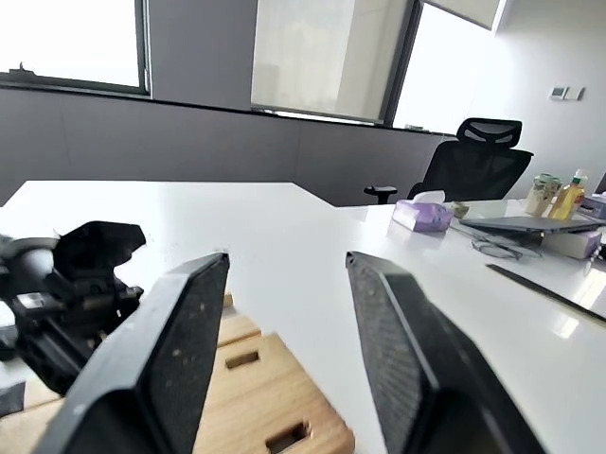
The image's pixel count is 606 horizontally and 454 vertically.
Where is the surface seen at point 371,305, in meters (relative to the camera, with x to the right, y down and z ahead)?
(0.020, 0.017, 0.079)

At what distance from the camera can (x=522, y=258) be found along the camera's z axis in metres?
0.66

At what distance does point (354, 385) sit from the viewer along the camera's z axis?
0.975 feet

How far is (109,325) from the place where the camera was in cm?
20.6

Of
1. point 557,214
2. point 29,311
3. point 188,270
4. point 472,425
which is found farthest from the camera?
point 557,214

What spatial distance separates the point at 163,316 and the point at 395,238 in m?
0.66

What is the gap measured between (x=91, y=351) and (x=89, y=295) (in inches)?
1.52

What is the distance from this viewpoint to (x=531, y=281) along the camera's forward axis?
0.56 m

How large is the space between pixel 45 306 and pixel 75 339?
2.6 cm

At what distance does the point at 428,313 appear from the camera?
63 millimetres

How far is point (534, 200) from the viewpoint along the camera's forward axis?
3.147ft

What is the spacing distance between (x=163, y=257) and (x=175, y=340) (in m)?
0.46

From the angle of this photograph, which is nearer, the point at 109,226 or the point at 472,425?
the point at 472,425

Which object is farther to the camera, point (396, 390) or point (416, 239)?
point (416, 239)

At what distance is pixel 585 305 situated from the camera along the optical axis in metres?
0.50

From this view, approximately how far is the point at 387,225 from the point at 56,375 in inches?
27.60

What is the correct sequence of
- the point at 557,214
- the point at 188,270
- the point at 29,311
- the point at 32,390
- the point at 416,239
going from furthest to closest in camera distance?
the point at 557,214, the point at 416,239, the point at 32,390, the point at 29,311, the point at 188,270

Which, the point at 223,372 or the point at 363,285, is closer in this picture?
the point at 363,285

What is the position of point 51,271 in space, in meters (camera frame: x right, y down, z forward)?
(-0.166, 0.019, 0.192)

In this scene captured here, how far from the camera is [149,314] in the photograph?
6.4cm

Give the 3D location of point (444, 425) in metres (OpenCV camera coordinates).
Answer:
(0.028, 0.035, 0.054)

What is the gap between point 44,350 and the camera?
0.17 meters

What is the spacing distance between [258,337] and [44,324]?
18.5cm
